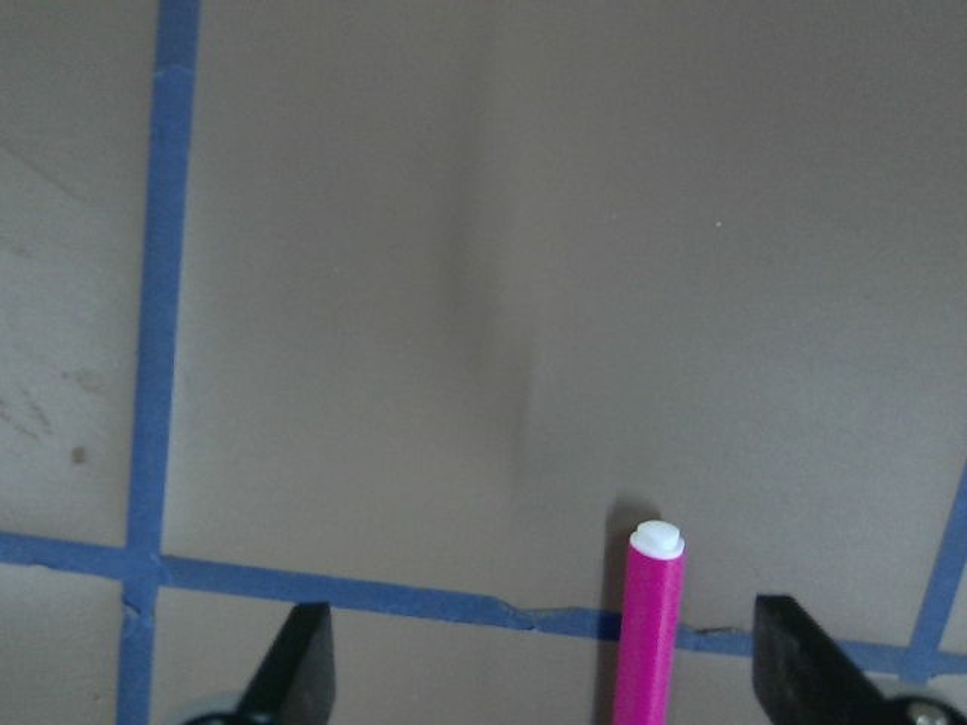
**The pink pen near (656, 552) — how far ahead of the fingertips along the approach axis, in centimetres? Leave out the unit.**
3.7

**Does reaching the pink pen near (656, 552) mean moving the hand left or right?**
right

